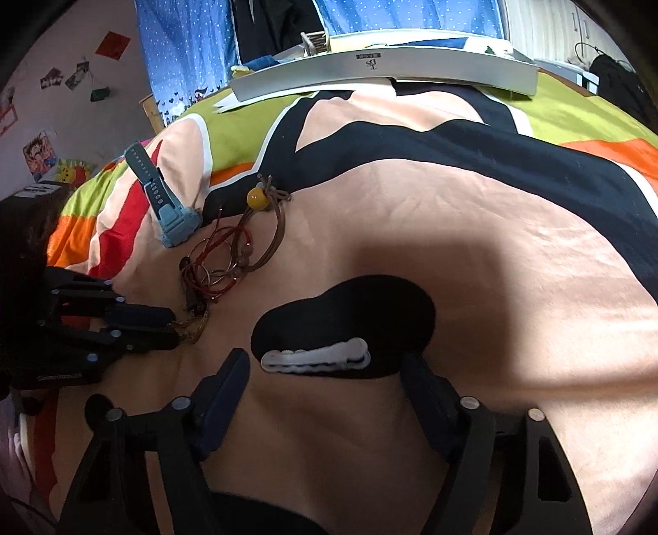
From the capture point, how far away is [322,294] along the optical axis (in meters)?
0.146

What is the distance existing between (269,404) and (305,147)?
0.188 m

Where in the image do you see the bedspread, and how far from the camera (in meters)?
(493, 255), 0.104 meters

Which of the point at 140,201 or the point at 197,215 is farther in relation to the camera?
the point at 140,201

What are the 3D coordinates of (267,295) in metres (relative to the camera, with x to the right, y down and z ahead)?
(-0.037, 0.006, 0.160)

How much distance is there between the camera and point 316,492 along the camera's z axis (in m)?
0.076

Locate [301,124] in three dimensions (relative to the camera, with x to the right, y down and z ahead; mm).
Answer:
(-21, -146, 194)

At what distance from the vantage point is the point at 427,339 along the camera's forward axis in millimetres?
110

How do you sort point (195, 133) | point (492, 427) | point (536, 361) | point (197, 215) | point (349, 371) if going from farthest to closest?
1. point (195, 133)
2. point (197, 215)
3. point (349, 371)
4. point (536, 361)
5. point (492, 427)

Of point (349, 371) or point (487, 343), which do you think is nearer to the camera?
point (487, 343)

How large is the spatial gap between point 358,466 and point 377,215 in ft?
0.420

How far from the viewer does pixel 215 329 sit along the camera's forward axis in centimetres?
15.2

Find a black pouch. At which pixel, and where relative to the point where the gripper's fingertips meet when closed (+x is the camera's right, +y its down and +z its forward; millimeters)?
(350, 317), offset (12, -21, 1)

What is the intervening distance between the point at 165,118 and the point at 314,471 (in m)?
1.577

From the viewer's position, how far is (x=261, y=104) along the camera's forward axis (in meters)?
0.222

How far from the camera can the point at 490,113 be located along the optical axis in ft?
0.472

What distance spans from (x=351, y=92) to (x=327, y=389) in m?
0.260

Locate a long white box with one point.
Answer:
(382, 68)

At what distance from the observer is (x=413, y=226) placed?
127 millimetres

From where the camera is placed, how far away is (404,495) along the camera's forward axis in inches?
2.70
